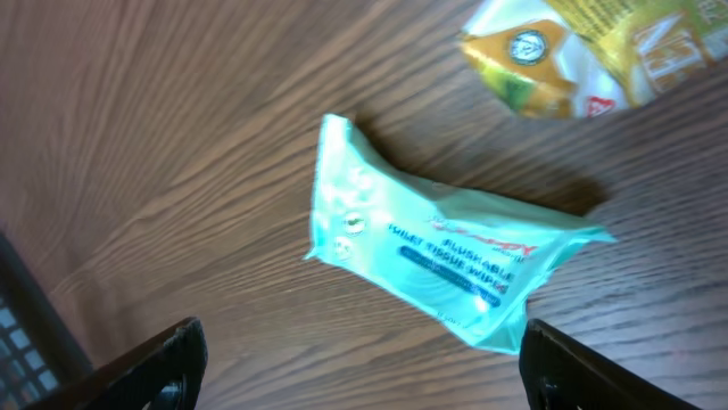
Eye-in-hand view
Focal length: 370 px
[request] Tell the distance of the fingers tips to the teal packet at pixel (461,248).
[reply] 0.082 meters
